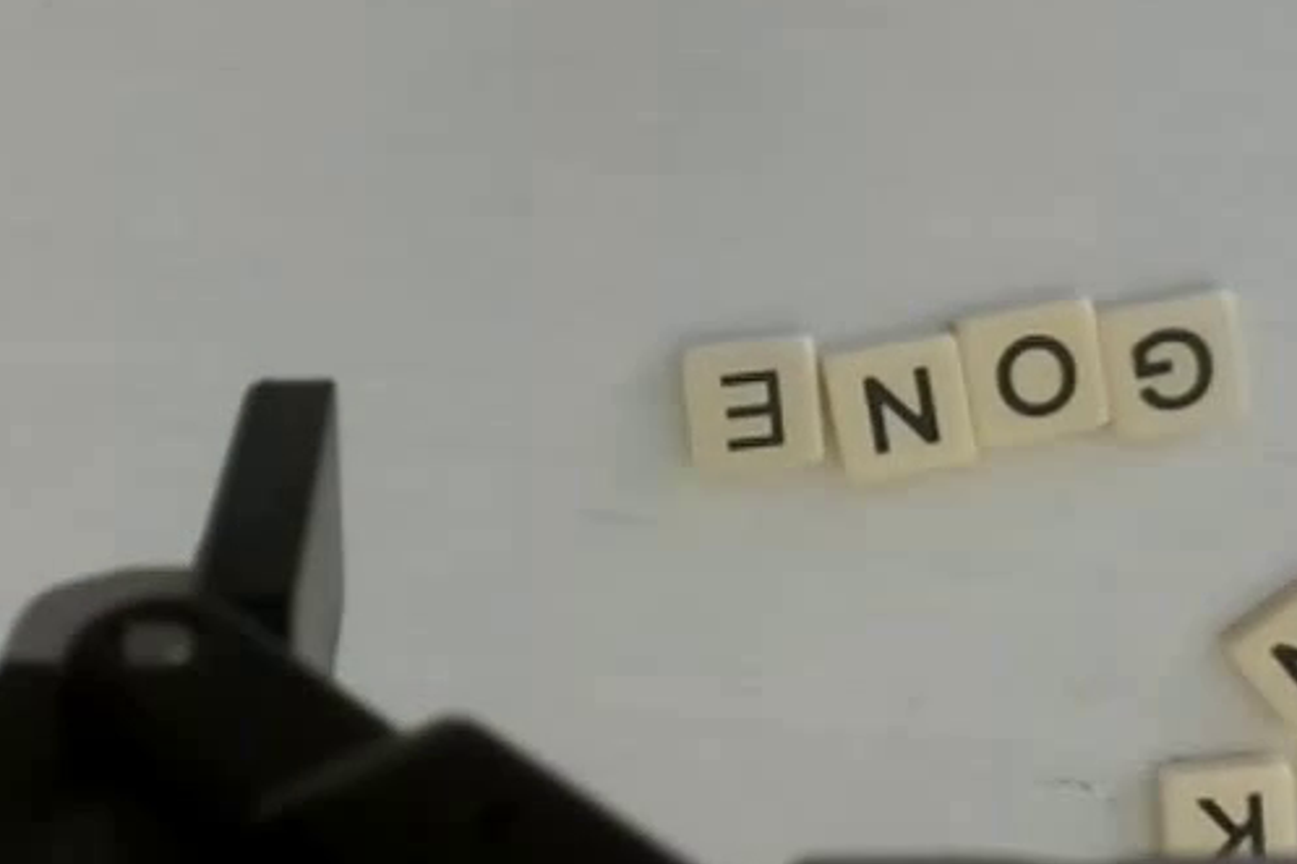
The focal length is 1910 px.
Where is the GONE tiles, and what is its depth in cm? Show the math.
Pixel: (1008, 379)
Endpoints: (685, 424), (1242, 357)
Span in pixels = √((1242 - 685)² + (424 - 357)²) = 561 px
Physical span ≈ 7.7 cm
Depth = focal length · physical span / span in pixels = 1910 · 7.7 / 561 = 26.2 cm
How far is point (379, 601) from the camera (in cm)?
27.8
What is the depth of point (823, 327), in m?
0.27
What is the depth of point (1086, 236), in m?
0.26
